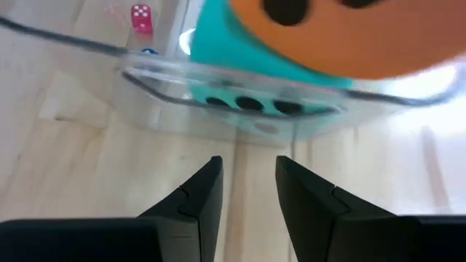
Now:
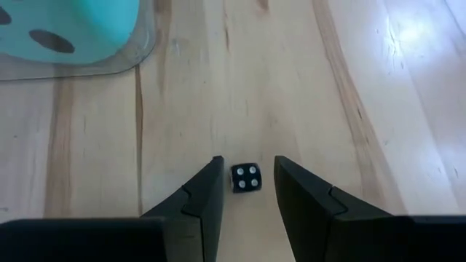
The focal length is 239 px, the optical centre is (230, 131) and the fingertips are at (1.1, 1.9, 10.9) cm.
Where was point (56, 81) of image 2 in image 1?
[235, 144]
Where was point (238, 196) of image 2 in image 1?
out of view
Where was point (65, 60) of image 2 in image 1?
[245, 127]
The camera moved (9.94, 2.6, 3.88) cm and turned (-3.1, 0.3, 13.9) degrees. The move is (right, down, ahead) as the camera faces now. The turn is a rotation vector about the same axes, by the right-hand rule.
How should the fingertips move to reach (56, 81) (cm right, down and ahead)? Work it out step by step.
In image 1: (235, 144)
Lens distortion: small
With the camera's turn undone = (235, 144) rotated by (3.1, -0.3, -13.9) degrees = (235, 130)
Parallax in x = 235 - 56 = 179 px
Pixels from centre = 235 - 230 = 5 px
Depth = (focal length · move right - pixels from centre · move ahead) / parallax = (239 · 9.94 - 5 · 3.88) / 179 = (2375.66 - 19.4) / 179 = 2356.26 / 179 = 13.2 cm
Right of the camera ≈ -9.8 cm
Down from the camera ≈ -2.8 cm
Offset = (right, down, depth) - fingertips = (-9.8, -2.8, 13.2) - (1.1, 1.9, 10.9) = (-10.9, -4.7, 2.3) cm
Between the fingers? no
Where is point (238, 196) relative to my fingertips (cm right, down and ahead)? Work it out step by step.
In image 1: out of view, so can't triangulate
Estimated depth ≈ 12.3 cm
Right of the camera = (x - centre x) · depth / focal length = (238 - 230) · 12.3 / 239 = 0.4 cm
Down from the camera = (y - centre y) · depth / focal length = (196 - 131) · 12.3 / 239 = 3.3 cm
Offset = (right, down, depth) - fingertips = (0.4, 3.3, 12.3) - (1.1, 1.9, 10.9) = (-0.7, 1.4, 1.4) cm
Between the fingers? no
